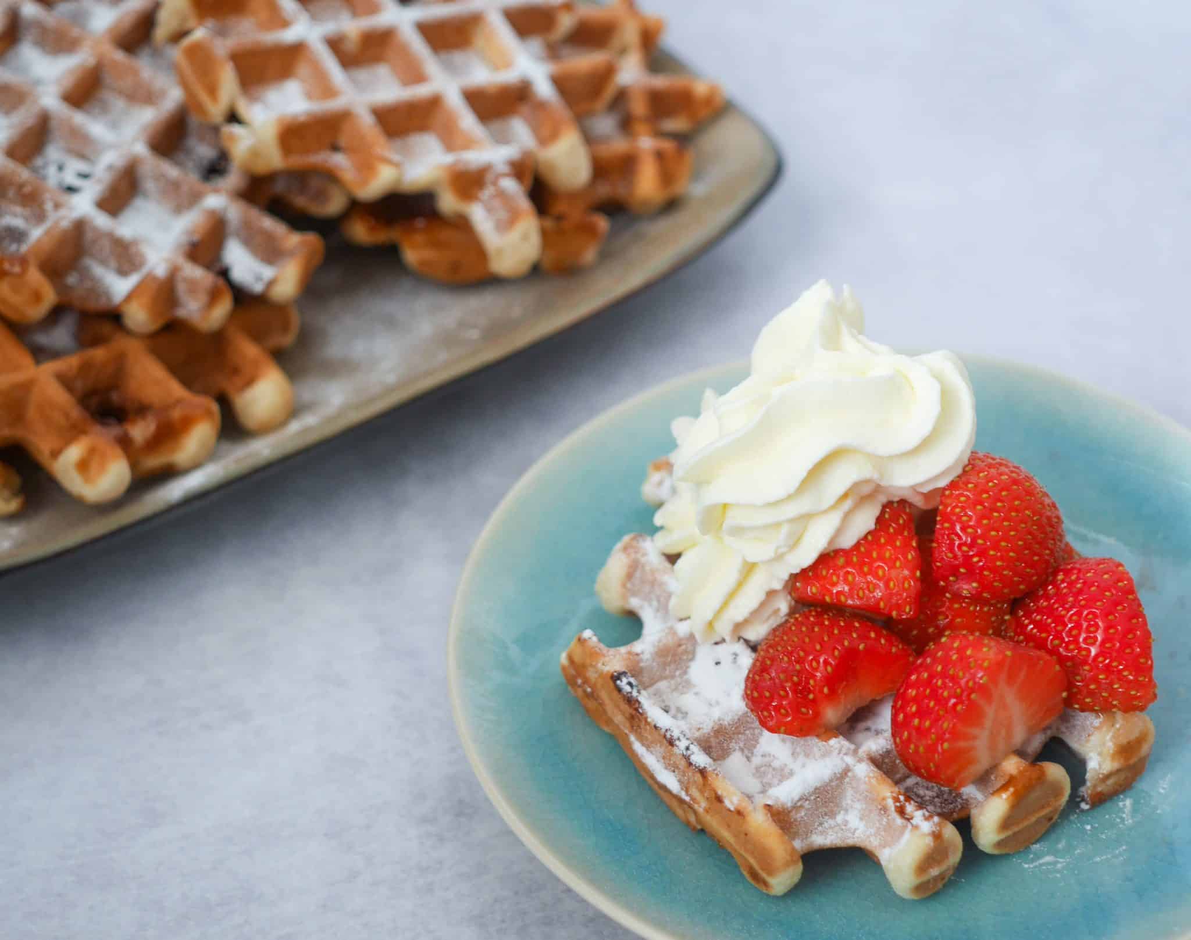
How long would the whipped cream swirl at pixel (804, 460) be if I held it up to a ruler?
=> Around 73 millimeters
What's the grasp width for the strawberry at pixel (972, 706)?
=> Around 34 millimeters
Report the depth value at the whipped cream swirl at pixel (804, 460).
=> Around 370 millimeters
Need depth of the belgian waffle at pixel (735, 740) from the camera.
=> Around 375 millimeters
